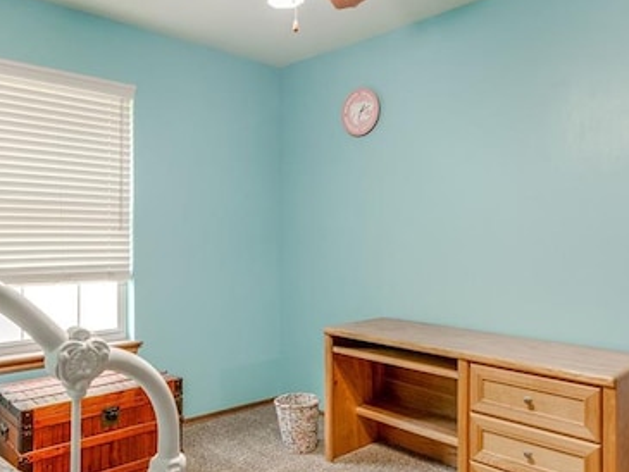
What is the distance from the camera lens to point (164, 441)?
941 mm

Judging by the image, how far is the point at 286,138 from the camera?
12.3 ft

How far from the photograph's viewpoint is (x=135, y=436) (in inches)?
96.6

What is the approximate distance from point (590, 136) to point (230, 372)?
2449 mm

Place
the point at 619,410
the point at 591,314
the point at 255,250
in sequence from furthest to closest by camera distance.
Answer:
the point at 255,250 → the point at 591,314 → the point at 619,410

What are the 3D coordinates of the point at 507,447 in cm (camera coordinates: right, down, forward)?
(75, 83, 212)

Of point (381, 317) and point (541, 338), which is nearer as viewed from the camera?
point (541, 338)

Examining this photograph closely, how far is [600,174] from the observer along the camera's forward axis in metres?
2.37

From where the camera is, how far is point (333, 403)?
9.12 feet

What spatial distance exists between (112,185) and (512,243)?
2141 mm

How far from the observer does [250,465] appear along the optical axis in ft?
8.80

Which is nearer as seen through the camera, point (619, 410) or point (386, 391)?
point (619, 410)

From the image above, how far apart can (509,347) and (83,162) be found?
2.31 meters

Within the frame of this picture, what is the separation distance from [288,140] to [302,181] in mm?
332

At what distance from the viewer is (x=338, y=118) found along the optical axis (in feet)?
11.1

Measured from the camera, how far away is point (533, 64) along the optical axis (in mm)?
2573

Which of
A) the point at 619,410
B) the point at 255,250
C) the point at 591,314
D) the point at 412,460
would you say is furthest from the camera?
the point at 255,250

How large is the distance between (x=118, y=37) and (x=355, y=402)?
2.43 meters

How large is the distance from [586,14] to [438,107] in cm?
78

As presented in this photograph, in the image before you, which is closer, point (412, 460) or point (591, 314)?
point (591, 314)

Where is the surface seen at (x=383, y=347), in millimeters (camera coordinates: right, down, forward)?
(349, 577, 2760)

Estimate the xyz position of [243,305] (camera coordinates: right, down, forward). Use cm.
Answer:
(-49, 47, 354)

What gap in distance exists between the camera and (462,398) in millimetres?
2255
